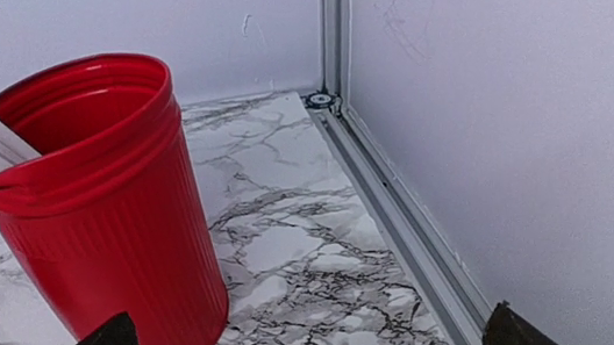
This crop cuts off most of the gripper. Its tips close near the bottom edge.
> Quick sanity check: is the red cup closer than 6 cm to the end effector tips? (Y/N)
N.
